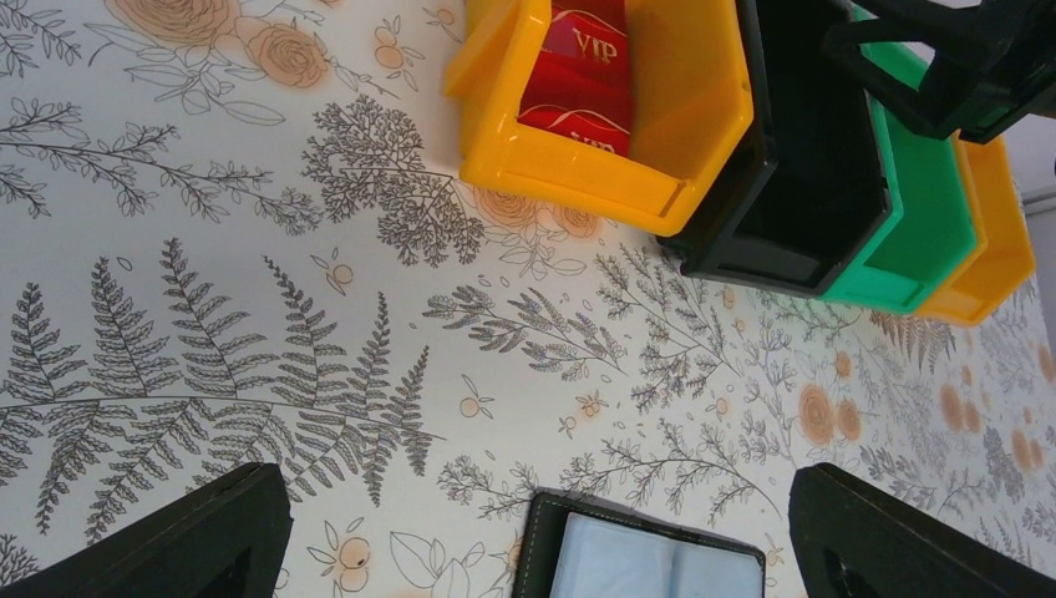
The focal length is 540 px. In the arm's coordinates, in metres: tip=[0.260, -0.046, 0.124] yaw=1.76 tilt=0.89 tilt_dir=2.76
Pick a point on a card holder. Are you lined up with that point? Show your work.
Card holder: at (599, 551)
Going straight down, the gripper lands at: (353, 472)
Offset right in the image ≈ 0.103 m
Offset up in the image ≈ -0.034 m
Image right, in the arm's axes = (cos(yaw), sin(yaw)) = (cos(1.76), sin(1.76)) = (-0.188, 0.982)
Image up, in the arm's axes = (-sin(yaw), cos(yaw)) = (-0.982, -0.188)
Move = offset right × image right + offset up × image up = 0.103 × (-0.188, 0.982) + (-0.034) × (-0.982, -0.188) = (0.014, 0.108) m
New position = tip + move = (0.260, -0.046) + (0.014, 0.108) = (0.274, 0.062) m
Length of the move = √(0.014² + 0.108²) = 0.109 m
Lined up (within 0.02 m)? 0.109 ≥ 0.02, so no
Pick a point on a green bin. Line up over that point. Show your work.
Green bin: at (910, 256)
Going straight down, the gripper lands at: (353, 472)
Offset right in the image ≈ 0.378 m
Offset up in the image ≈ 0.143 m
Image right, in the arm's axes = (cos(yaw), sin(yaw)) = (cos(1.76), sin(1.76)) = (-0.188, 0.982)
Image up, in the arm's axes = (-sin(yaw), cos(yaw)) = (-0.982, -0.188)
Move = offset right × image right + offset up × image up = 0.378 × (-0.188, 0.982) + 0.143 × (-0.982, -0.188) = (-0.211, 0.344) m
New position = tip + move = (0.260, -0.046) + (-0.211, 0.344) = (0.049, 0.298) m
Length of the move = √((-0.211)² + 0.344²) = 0.404 m
Already lined up (within 0.02 m)? 0.404 ≥ 0.02, so no
